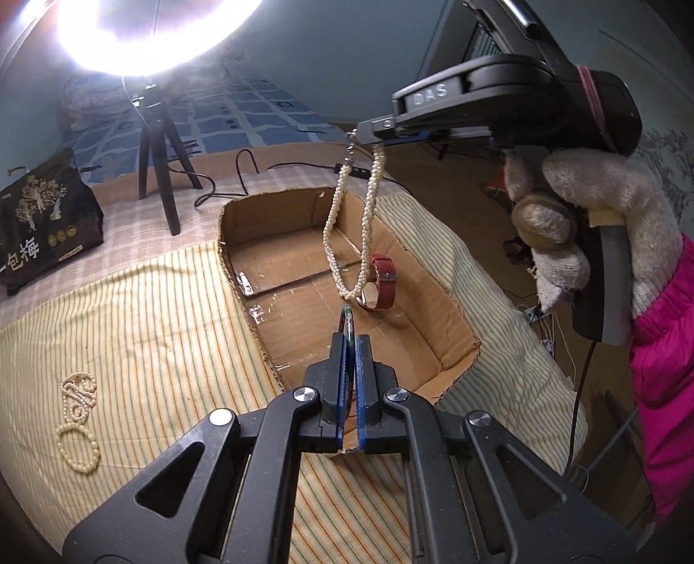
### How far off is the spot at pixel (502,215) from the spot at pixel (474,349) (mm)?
~1487mm

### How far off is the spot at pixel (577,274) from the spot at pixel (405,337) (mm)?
~202mm

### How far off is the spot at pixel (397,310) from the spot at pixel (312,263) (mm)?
~113mm

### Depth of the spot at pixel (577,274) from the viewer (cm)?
The depth is 9.7cm.

